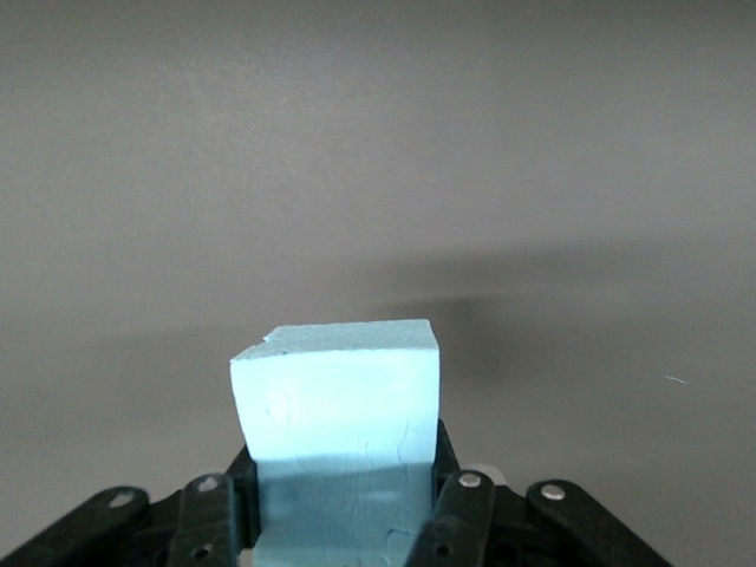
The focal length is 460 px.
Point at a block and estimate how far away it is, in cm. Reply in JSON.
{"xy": [337, 401], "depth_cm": 12.7}
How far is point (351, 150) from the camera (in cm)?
32.3
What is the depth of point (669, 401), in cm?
36.0
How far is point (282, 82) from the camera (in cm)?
31.4
